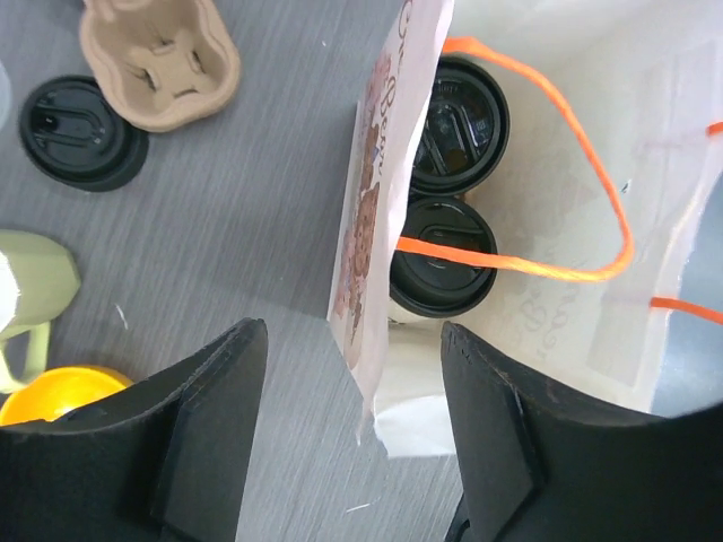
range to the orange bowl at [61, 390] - 36.3 cm
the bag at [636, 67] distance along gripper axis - 13.4 cm
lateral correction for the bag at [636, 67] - 14.0 cm right
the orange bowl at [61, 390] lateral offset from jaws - 24.5 cm left
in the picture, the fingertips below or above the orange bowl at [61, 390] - above
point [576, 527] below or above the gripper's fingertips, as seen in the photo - below
